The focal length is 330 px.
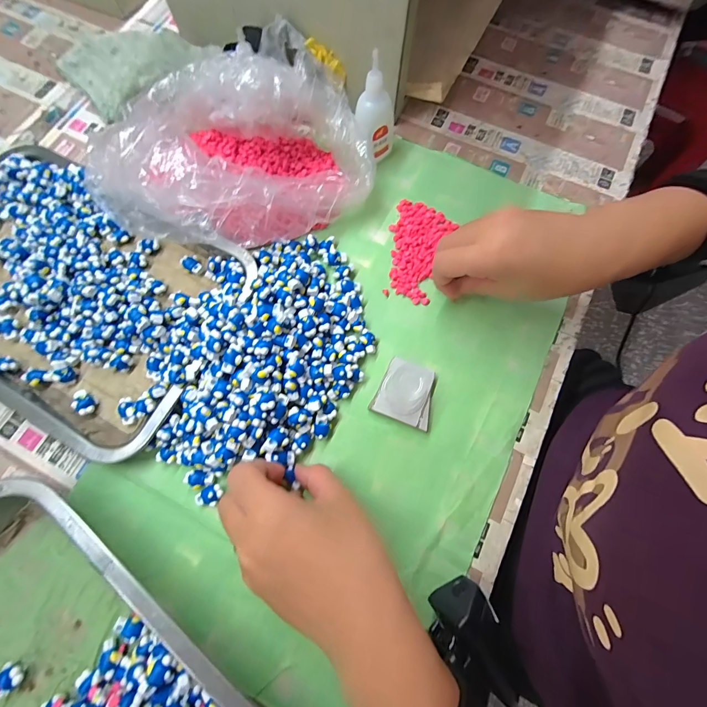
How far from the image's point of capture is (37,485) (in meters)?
0.233

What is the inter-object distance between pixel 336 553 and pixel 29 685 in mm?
245

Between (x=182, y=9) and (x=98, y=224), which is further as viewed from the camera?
(x=182, y=9)

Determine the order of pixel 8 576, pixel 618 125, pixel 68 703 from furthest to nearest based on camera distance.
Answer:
1. pixel 618 125
2. pixel 8 576
3. pixel 68 703

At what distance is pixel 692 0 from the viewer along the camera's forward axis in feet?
1.199

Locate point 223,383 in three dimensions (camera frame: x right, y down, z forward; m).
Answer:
(-0.100, 0.023, 0.256)

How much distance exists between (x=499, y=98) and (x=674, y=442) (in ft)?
1.337

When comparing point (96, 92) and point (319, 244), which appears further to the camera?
point (96, 92)

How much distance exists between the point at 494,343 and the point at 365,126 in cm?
24.3

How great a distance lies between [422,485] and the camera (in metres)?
0.262

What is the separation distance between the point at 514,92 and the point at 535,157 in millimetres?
96

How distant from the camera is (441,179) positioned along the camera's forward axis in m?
0.352

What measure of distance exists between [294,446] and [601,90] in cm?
51.0

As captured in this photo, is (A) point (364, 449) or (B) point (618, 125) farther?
(B) point (618, 125)

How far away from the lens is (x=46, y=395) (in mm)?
281

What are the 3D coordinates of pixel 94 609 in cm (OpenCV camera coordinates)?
(-18.7, 18.5, 24.1)

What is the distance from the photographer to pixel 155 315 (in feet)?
0.908

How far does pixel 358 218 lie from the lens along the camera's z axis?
34.1cm

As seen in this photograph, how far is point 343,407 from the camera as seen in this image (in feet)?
0.929

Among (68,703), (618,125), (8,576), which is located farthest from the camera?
(618,125)

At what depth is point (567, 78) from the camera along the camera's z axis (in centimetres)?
38.4

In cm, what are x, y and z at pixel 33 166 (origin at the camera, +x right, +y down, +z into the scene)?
(-31.6, -18.5, 32.8)

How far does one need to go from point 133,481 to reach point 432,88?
1.564 ft
